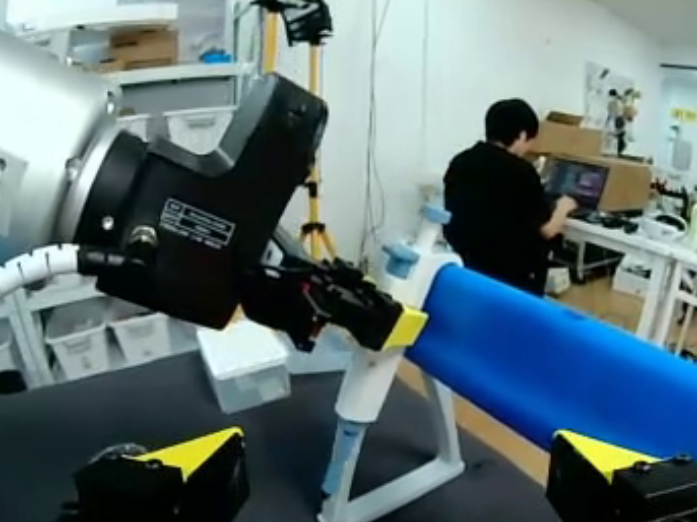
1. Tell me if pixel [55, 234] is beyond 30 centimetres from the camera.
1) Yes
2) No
2
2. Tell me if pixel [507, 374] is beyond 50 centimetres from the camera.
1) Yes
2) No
2
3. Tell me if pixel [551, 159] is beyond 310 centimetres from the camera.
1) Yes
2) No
2
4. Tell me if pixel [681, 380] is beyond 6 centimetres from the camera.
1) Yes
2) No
1
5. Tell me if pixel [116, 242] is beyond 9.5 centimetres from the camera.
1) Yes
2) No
1
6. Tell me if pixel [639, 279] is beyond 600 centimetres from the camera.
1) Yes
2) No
2
